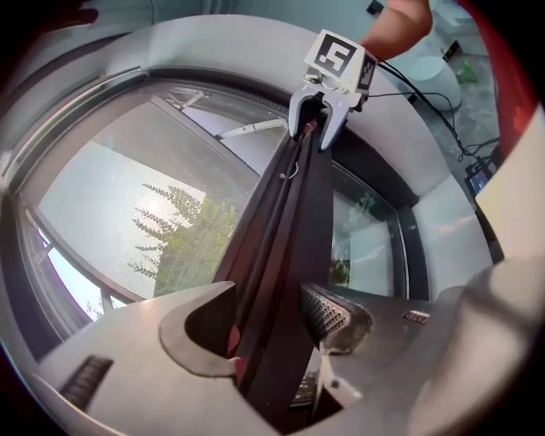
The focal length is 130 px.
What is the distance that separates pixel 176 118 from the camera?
41.6cm

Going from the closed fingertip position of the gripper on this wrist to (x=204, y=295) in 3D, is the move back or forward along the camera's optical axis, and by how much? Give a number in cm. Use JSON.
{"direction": "back", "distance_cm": 5.1}

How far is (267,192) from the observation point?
0.537 ft

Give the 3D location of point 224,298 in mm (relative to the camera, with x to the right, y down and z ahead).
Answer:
(-29, 51, 71)

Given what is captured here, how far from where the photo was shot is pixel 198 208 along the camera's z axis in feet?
1.470

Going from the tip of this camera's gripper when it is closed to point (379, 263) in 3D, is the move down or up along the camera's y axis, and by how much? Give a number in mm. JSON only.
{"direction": "down", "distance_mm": 189}

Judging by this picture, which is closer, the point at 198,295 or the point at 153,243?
the point at 198,295

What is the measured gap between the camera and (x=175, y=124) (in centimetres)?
42.6

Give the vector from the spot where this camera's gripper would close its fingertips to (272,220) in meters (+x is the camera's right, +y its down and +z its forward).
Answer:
(-0.006, -0.051, 0.039)

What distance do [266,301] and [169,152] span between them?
23.44 inches

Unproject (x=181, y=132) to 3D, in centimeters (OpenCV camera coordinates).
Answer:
(-39.4, -38.0, 44.4)

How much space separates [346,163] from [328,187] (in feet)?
1.133

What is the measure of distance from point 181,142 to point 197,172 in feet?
0.526

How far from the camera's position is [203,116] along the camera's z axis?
1.427ft

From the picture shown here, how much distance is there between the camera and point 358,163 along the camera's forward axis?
44.7 cm

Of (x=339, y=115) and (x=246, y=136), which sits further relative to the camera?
(x=246, y=136)

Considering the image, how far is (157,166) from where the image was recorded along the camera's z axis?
36.3 cm

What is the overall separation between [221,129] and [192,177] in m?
0.245

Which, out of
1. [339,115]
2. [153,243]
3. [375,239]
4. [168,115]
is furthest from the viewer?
[375,239]

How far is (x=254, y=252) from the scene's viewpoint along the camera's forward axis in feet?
0.412

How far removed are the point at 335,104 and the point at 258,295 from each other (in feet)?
0.959

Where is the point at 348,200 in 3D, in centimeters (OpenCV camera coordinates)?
(40.0, -9.0, 60.4)

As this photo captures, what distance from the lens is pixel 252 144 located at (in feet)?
1.669

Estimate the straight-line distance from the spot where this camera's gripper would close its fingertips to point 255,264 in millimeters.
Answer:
27

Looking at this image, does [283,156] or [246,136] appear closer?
[283,156]

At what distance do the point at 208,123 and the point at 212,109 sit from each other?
0.070 metres

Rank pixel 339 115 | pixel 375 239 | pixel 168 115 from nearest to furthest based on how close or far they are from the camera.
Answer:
1. pixel 339 115
2. pixel 168 115
3. pixel 375 239
